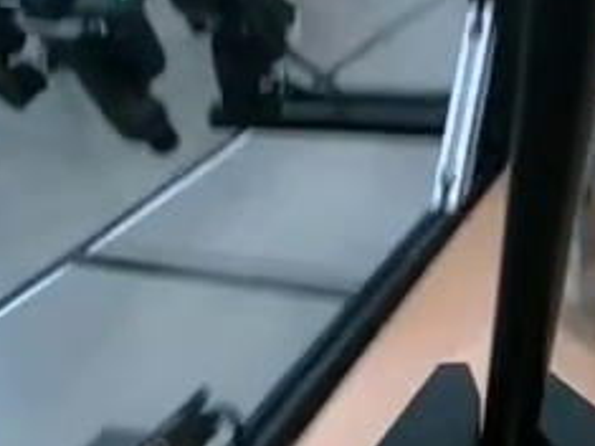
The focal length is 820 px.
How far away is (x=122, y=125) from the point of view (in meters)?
0.600

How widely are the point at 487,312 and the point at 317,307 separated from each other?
158.0 cm

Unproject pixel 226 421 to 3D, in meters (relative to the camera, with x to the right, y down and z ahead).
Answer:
(-0.030, 0.088, 0.370)

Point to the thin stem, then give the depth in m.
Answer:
(558, 140), 0.066 m

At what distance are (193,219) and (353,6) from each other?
7.873ft

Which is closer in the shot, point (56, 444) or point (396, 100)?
point (396, 100)

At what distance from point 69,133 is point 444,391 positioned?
11.952 ft

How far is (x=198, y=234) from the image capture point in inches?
98.61

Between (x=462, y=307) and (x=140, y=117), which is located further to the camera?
(x=140, y=117)

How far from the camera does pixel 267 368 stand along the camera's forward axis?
1.832 metres

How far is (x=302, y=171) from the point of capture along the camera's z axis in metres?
2.797

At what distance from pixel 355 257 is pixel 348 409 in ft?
5.967

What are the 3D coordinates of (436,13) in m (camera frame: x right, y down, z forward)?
(0.697, -1.029, 4.044)

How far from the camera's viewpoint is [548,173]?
0.068 m

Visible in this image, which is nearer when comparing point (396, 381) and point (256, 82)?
point (396, 381)

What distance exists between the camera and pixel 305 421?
393 millimetres

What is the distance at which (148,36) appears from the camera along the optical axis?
0.576 meters

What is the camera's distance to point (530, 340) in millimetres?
78
